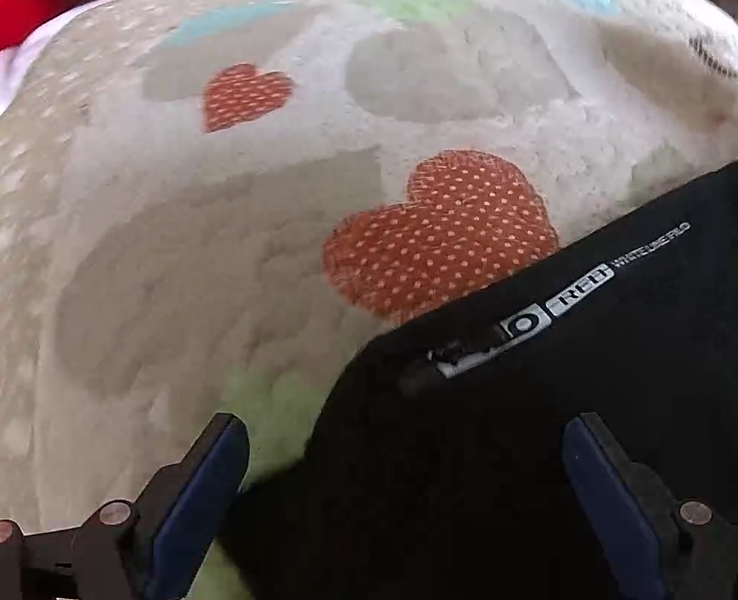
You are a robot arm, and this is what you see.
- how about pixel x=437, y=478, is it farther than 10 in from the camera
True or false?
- false
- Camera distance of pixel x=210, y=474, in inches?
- approximately 3.6 in
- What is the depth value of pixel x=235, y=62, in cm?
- approximately 21.8 cm
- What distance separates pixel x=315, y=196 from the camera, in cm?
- approximately 17.8 cm
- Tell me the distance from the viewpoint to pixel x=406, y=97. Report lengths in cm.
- approximately 20.7 cm
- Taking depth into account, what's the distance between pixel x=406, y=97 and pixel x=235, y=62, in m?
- approximately 0.097 m
